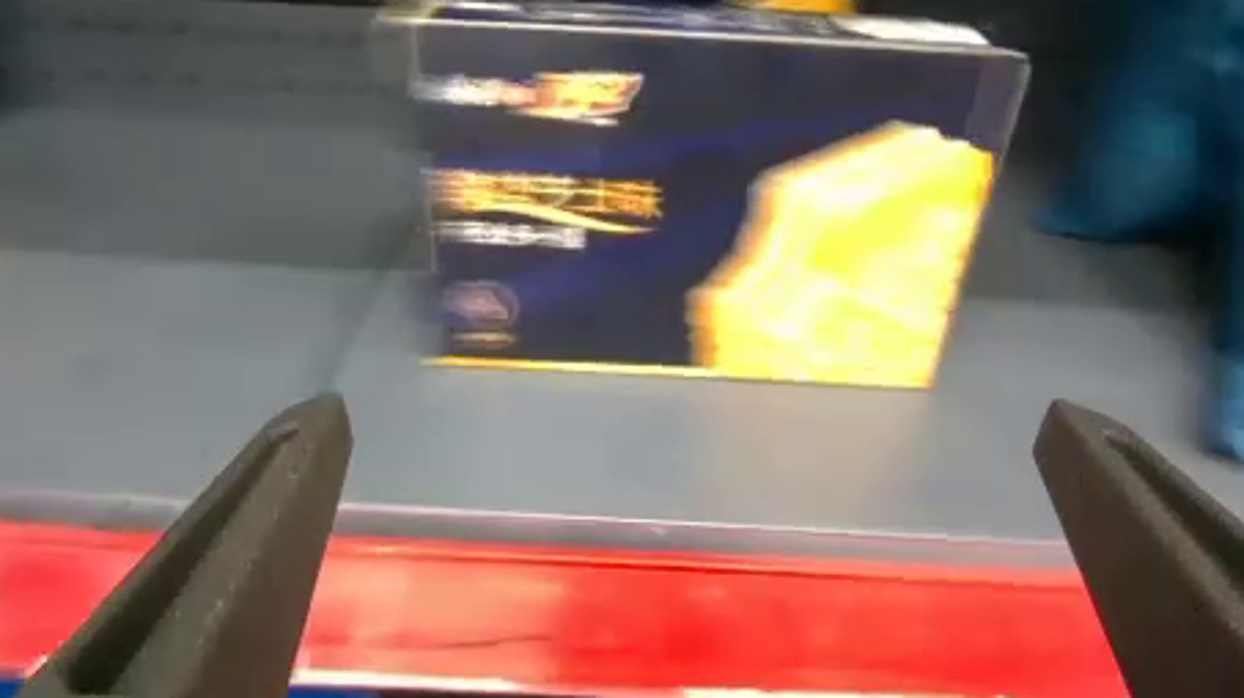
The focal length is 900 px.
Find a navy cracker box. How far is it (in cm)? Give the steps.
Location: (709, 169)
Opposite edges: (427, 178), (983, 206)
Size in pixels = √((983 - 427)² + (206 - 178)²) = 557 px
Physical size ≈ 17.6 cm
Distance = focal length × physical size / size in pixels = 900 × 17.6 / 557 = 28.4 cm
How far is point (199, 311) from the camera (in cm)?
32.9
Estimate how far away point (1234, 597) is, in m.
0.09
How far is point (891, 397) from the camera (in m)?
0.32
